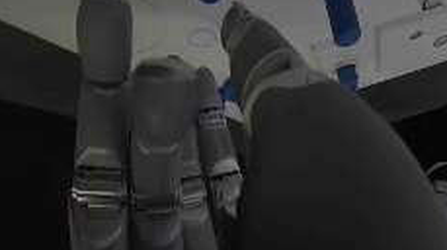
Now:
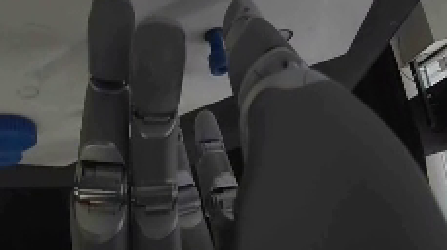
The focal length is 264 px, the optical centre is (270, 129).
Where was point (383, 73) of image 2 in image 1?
out of view
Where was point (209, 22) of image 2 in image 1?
[417, 29]
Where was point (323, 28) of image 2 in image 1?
out of view
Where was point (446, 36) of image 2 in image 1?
out of view
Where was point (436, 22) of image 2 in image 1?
out of view
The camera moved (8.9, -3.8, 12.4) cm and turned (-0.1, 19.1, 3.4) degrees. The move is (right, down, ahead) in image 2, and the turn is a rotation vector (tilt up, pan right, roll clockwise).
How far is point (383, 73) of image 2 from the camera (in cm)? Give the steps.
In image 1: out of view, so can't triangulate
Estimated depth ≈ 137.8 cm
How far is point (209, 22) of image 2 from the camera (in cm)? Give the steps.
In image 1: (417, 29)
Lens distortion: too large to triangulate
Estimated depth ≈ 13.7 cm
